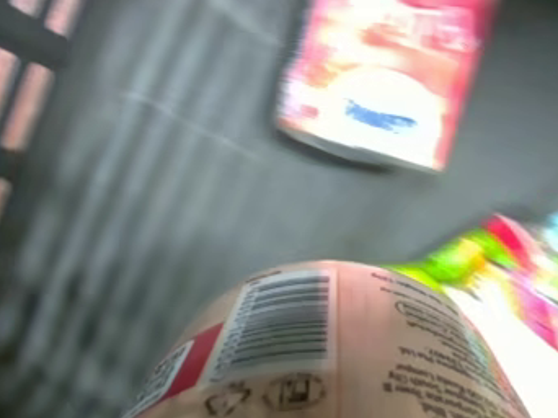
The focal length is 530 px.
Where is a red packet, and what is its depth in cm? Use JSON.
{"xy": [377, 80], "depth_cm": 16.7}
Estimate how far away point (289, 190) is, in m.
0.196
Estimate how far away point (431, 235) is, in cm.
21.4
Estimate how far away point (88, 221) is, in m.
0.182
